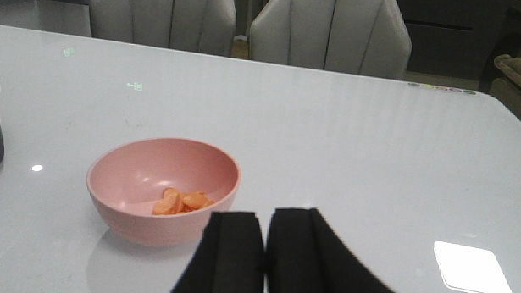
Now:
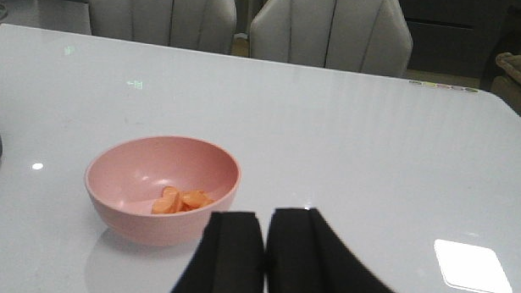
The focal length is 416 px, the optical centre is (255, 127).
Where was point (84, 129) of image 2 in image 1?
[85, 130]
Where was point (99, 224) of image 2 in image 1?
[100, 225]
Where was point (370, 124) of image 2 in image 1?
[369, 126]
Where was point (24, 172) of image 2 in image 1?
[25, 173]
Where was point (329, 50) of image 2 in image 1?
[329, 52]
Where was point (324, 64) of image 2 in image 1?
[324, 66]
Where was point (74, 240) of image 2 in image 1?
[76, 241]
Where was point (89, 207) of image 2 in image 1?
[90, 208]
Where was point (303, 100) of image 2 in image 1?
[303, 102]
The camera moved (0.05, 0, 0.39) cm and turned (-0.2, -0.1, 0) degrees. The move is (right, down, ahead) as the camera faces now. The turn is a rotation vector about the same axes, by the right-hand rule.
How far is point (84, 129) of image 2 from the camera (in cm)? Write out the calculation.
In image 1: (85, 130)
Lens distortion: small
Without the rotation = (85, 130) rotated by (0.2, 0.1, 0) degrees = (86, 129)
Disparity in x = 86 − 84 = 2 px, too small to triangulate
Depth ≈ 55.6 cm
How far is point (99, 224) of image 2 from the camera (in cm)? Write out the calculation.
In image 1: (100, 225)
Lens distortion: small
Without the rotation = (100, 225) rotated by (0.2, 0.1, 0) degrees = (101, 223)
Disparity in x = 101 − 99 = 2 px, too small to triangulate
Depth ≈ 38.9 cm
